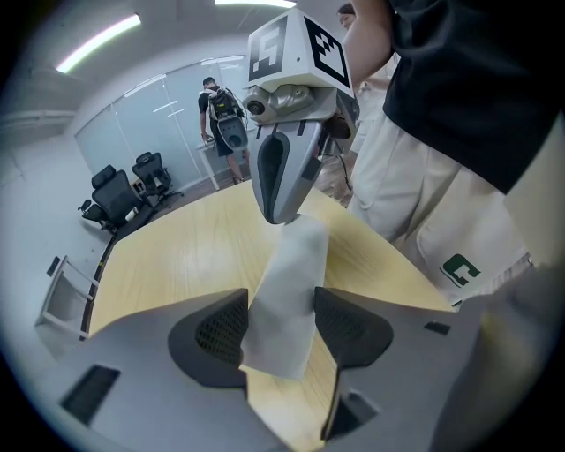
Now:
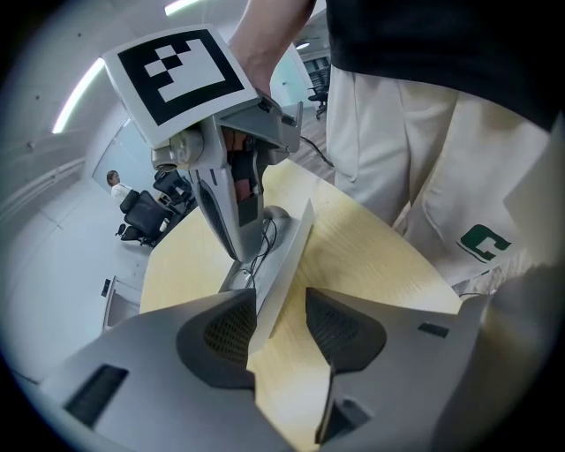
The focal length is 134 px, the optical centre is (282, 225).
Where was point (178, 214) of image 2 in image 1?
[150, 206]
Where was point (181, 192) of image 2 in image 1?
[158, 183]
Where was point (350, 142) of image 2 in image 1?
[375, 177]
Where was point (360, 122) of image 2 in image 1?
[389, 163]
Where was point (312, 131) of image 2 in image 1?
hidden
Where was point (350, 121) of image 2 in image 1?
[380, 160]
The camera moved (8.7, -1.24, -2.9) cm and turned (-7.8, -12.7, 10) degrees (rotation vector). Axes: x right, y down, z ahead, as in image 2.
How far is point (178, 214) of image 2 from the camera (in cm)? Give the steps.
Match in image 1: (150, 206)
Lens distortion: too large to triangulate
Depth ≈ 162.3 cm
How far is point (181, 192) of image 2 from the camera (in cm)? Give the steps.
Match in image 1: (158, 183)
Lens distortion: too large to triangulate
Depth ≈ 237.6 cm
